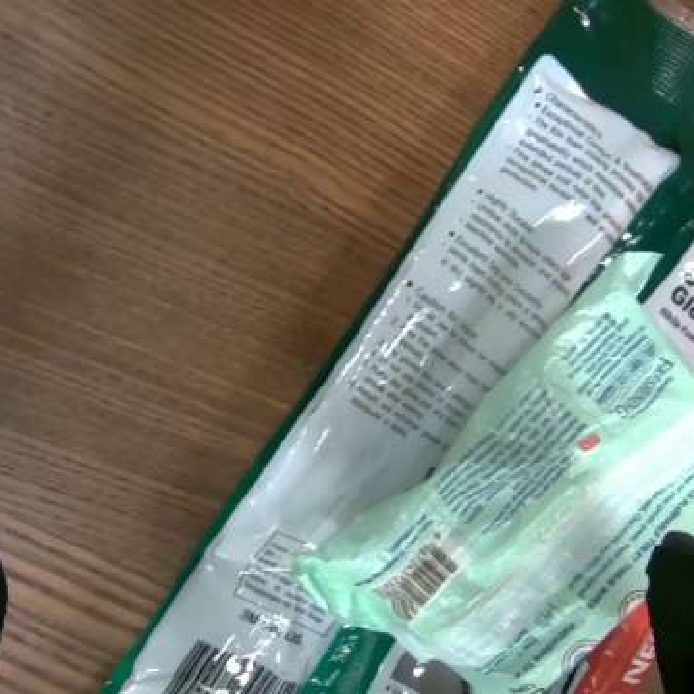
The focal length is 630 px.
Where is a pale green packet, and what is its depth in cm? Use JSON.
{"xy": [488, 567], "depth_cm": 16.3}
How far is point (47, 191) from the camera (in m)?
0.176
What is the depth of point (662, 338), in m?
0.164
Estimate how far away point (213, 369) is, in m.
0.187
